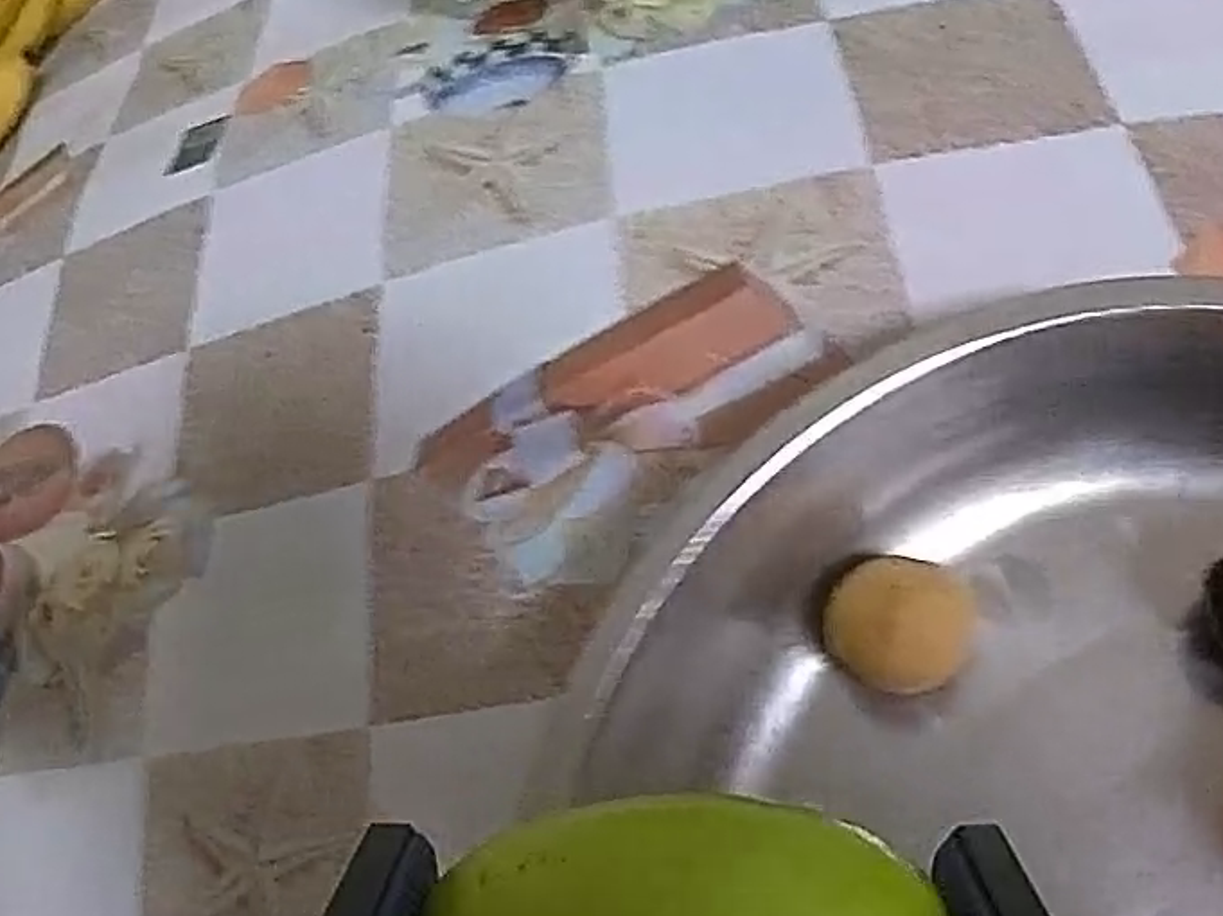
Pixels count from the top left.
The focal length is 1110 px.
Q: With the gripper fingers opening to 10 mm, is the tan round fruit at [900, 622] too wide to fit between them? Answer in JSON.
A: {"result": true}
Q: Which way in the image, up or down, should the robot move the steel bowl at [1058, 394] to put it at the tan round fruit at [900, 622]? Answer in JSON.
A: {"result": "down"}
